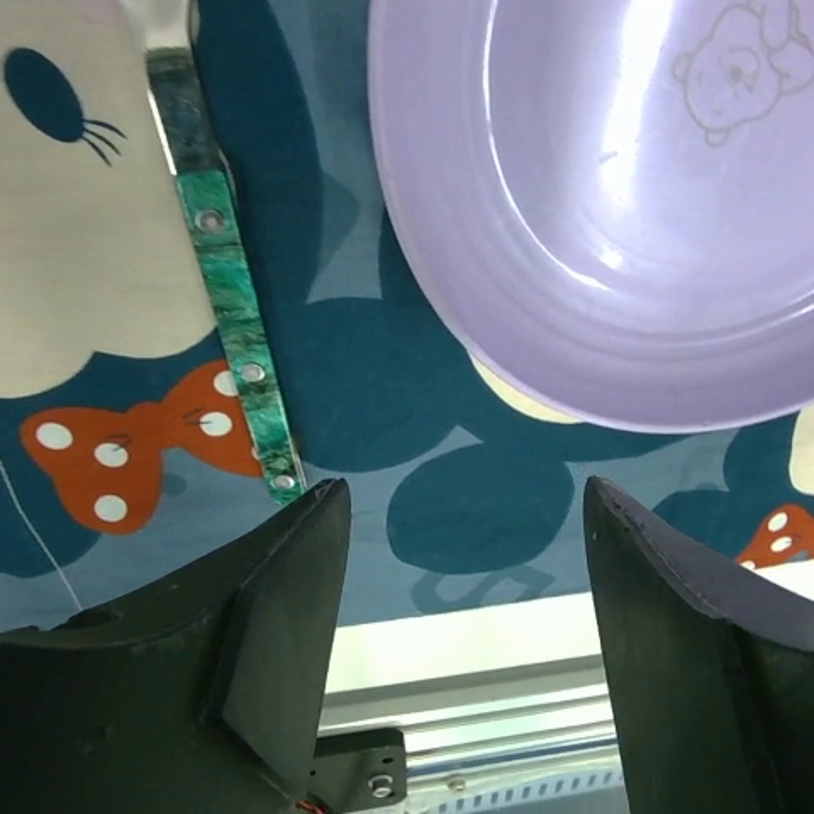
(1) How far do the fingertips need to slide left or right to match up with the bare purple plate at (672,204)? (Unit: mm) Reply in plain English.
Solution: Close to 58 millimetres right.
